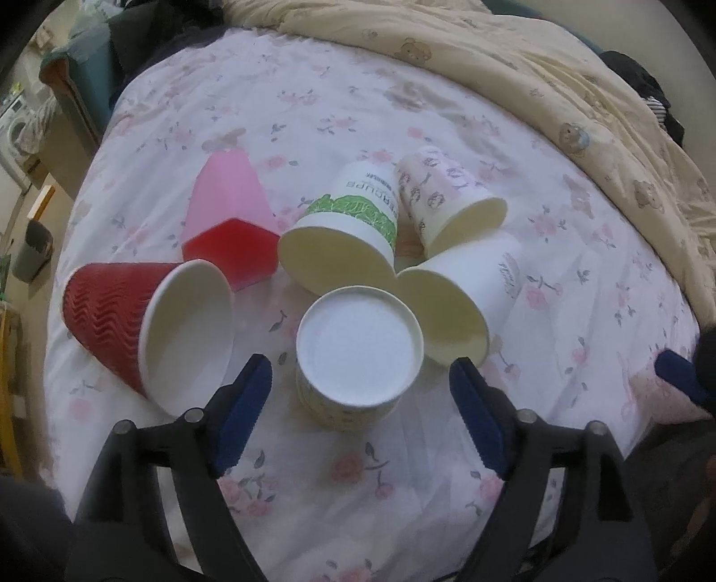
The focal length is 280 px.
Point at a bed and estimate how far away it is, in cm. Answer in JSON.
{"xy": [402, 492], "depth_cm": 13.6}
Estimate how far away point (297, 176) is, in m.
0.233
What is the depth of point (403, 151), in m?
0.265
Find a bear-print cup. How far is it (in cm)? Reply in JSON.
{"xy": [358, 353], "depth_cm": 11.0}
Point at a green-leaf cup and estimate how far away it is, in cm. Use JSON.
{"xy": [344, 237], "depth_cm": 13.6}
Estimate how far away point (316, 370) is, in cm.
10.4
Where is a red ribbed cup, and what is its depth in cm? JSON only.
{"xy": [134, 331], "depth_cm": 8.7}
